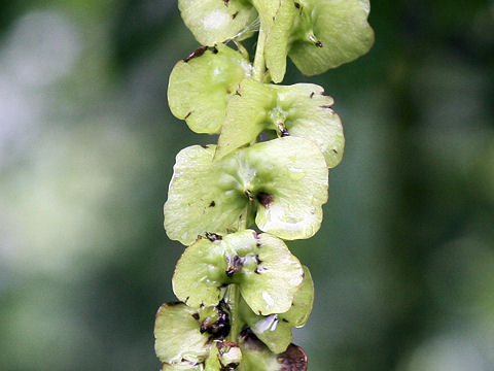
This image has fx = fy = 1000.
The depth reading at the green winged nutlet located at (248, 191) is 5 inches.
